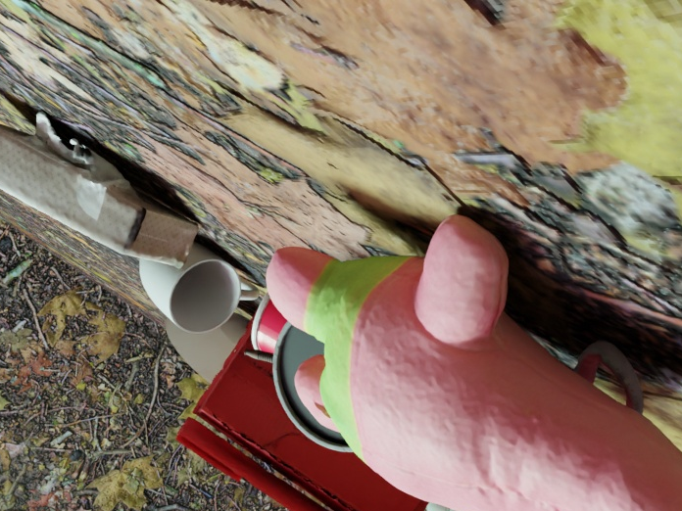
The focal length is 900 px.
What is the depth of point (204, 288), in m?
0.791
